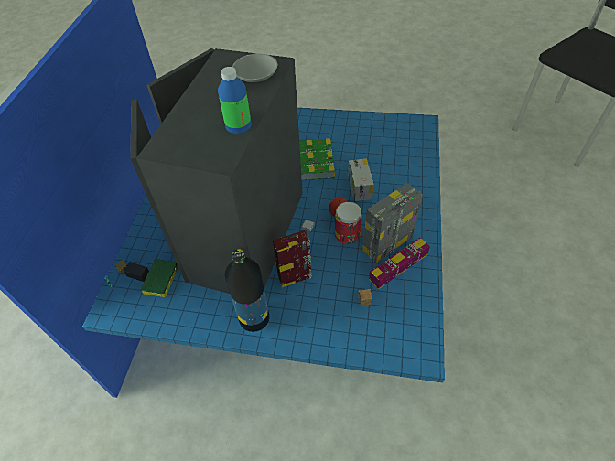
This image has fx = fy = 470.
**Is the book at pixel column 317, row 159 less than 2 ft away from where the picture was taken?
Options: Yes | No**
No

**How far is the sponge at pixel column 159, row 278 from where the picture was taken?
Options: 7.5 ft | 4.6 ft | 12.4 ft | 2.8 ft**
4.6 ft

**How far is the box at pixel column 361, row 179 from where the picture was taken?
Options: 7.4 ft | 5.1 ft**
5.1 ft

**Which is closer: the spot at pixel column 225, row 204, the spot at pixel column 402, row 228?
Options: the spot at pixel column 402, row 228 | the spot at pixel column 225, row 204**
the spot at pixel column 225, row 204

